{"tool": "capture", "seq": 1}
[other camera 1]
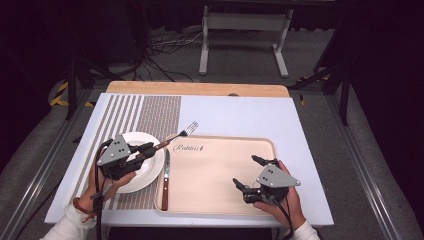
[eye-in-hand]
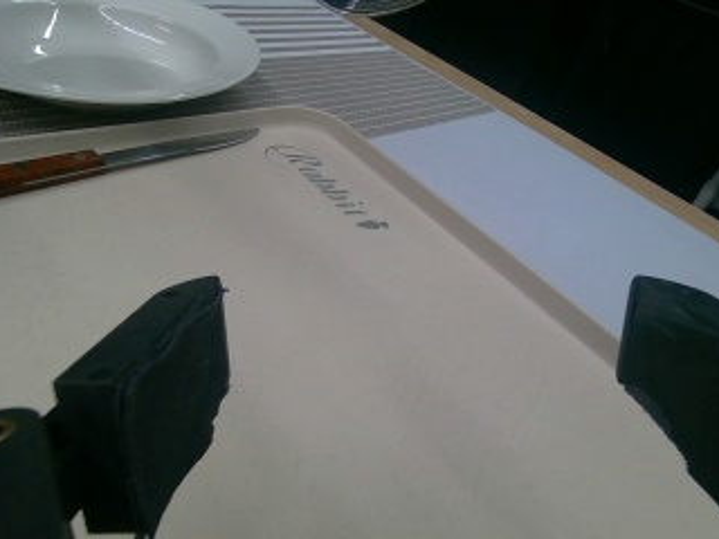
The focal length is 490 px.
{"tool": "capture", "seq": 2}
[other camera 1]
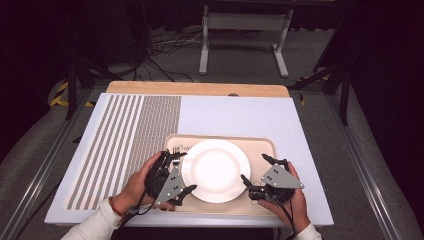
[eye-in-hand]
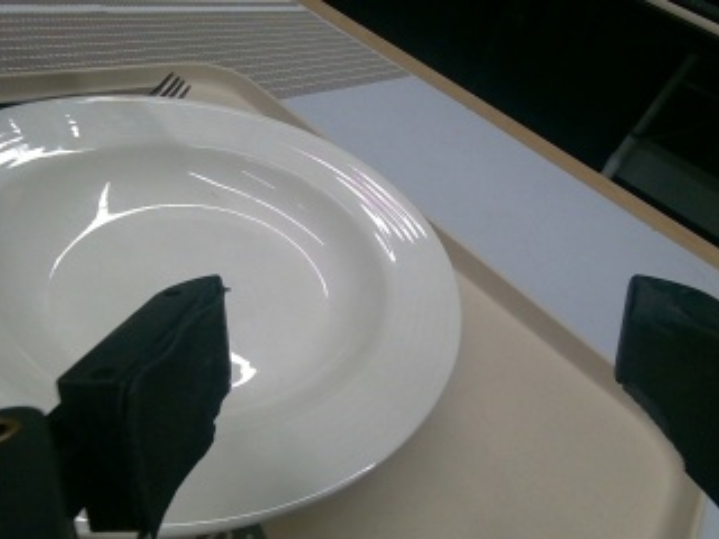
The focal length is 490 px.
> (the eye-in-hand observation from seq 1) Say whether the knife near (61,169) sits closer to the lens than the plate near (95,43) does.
yes
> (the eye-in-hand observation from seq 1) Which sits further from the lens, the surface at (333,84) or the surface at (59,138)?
the surface at (333,84)
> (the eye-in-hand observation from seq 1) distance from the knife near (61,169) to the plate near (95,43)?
184 millimetres
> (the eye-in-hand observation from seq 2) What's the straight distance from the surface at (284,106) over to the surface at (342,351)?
203 millimetres
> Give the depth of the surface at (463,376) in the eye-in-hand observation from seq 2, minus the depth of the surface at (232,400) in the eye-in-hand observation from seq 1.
35 millimetres
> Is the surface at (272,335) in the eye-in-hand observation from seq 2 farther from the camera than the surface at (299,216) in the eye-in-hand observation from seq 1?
no
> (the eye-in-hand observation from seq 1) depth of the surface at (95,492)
65 millimetres
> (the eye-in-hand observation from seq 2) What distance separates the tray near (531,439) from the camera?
207 millimetres
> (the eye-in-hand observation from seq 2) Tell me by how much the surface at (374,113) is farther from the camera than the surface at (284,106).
64 millimetres
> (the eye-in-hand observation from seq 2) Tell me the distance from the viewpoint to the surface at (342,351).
200 millimetres
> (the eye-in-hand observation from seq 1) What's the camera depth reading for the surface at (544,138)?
455 millimetres
